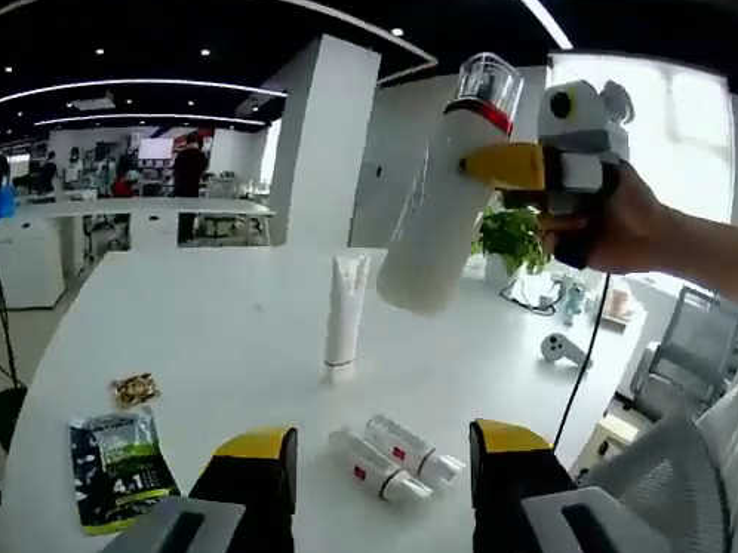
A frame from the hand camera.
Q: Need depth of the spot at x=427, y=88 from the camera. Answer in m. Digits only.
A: 3.065
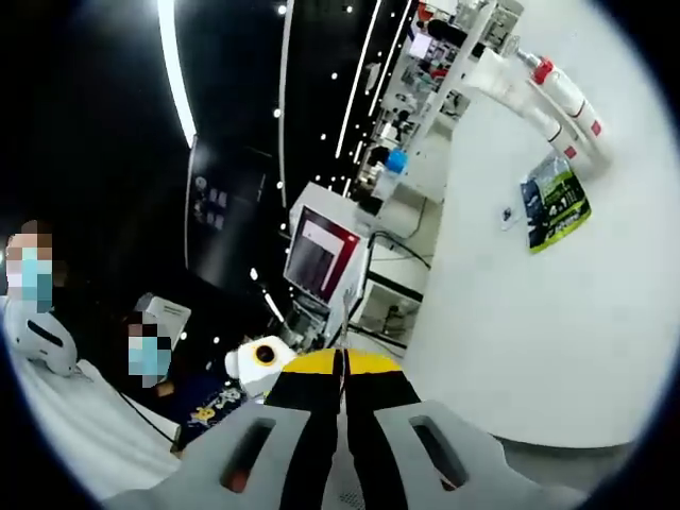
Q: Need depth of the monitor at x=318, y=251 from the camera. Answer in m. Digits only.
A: 0.771
